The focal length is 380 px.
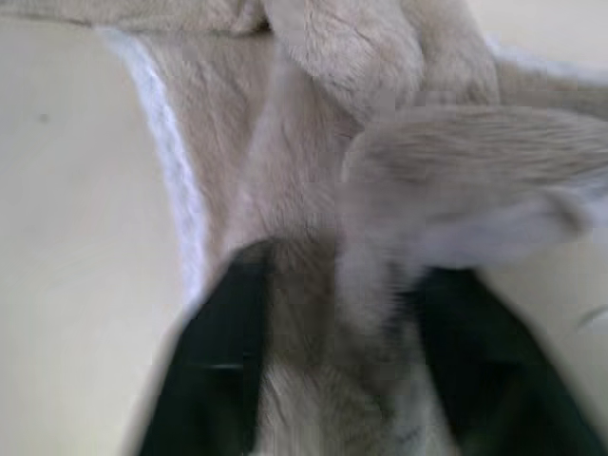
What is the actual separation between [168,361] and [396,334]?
0.05 m

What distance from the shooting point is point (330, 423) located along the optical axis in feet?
0.27

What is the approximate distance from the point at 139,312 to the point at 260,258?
0.183 ft

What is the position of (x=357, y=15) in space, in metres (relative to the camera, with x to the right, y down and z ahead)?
(0.014, -0.049, 0.086)

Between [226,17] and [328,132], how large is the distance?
0.184ft

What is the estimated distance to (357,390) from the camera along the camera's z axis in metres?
0.08

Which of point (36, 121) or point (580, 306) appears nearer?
point (580, 306)

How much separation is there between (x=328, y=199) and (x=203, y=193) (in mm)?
39

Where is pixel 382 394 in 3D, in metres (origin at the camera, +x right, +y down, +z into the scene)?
(0.018, 0.036, 0.080)

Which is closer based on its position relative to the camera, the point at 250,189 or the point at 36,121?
the point at 250,189

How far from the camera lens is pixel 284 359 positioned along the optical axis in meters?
0.09

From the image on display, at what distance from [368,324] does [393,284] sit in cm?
1.1

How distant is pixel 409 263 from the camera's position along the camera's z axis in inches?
2.94

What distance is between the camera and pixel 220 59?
0.403ft

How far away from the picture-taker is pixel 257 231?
103 mm

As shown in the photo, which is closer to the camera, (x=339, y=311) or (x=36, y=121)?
(x=339, y=311)

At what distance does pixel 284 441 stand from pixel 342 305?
3.2cm

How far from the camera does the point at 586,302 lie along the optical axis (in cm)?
8.6

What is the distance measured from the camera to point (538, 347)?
0.216 feet

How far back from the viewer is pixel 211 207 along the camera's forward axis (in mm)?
110

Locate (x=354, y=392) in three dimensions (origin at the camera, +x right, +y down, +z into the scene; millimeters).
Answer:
(12, 36, 82)
